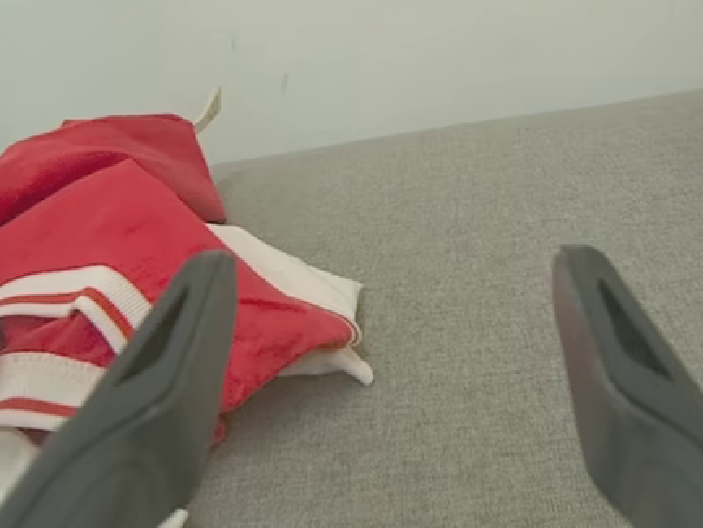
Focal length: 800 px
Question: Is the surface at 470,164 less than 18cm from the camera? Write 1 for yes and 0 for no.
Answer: 0

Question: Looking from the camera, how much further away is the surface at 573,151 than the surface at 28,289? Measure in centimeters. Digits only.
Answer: 14.1

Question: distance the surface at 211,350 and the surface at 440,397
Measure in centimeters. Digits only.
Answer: 17.7

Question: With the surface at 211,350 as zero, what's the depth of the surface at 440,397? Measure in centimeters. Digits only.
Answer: 16.8

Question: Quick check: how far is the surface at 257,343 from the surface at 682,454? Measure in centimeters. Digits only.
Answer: 17.8

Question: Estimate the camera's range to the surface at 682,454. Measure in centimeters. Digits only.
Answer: 7.5

